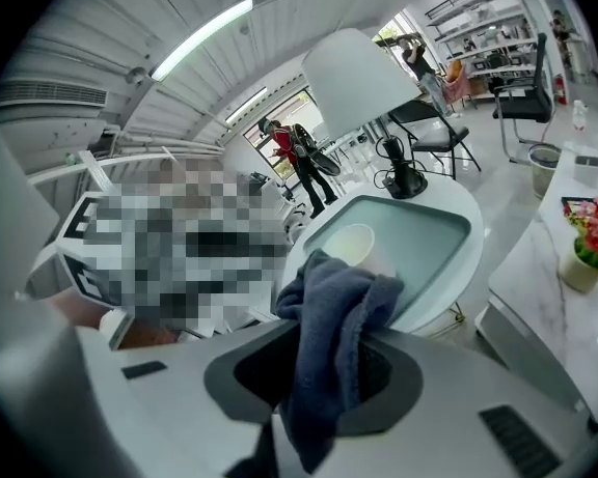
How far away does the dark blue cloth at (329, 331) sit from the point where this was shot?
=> 0.08 m
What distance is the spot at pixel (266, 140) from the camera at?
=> 3.91 m
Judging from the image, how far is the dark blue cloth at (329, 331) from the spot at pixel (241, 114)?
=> 5.03 m
